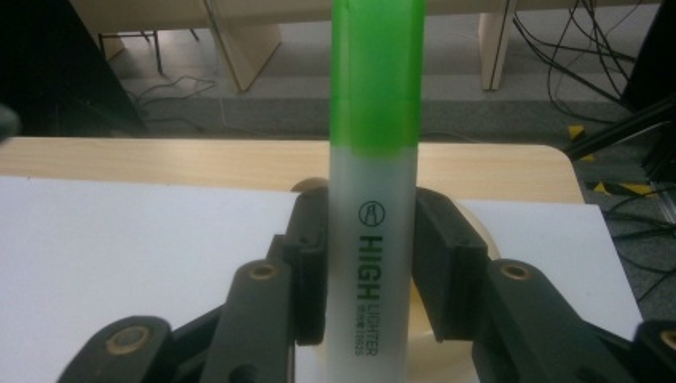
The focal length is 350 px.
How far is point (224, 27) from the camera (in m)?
1.477
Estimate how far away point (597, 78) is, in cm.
137.4
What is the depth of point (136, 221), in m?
0.336
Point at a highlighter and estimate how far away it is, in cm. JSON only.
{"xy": [378, 26], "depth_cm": 7.9}
